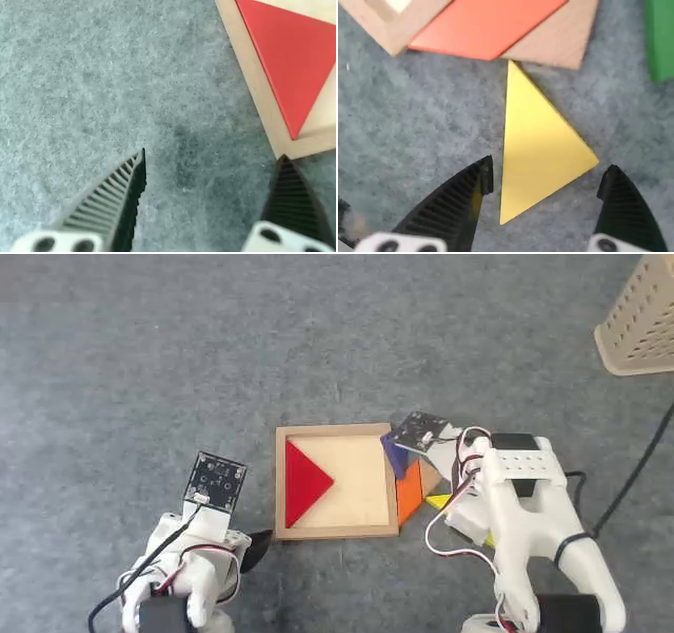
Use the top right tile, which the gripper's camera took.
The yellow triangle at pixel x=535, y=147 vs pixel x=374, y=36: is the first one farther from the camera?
Yes
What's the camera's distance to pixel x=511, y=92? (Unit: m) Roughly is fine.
0.11 metres.
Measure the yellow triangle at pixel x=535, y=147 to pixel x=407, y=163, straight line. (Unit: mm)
74 millimetres
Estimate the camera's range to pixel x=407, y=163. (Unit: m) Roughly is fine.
That's 0.14 metres.
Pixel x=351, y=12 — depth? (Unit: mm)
It's about 95 millimetres away.
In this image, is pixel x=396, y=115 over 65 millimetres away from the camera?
Yes
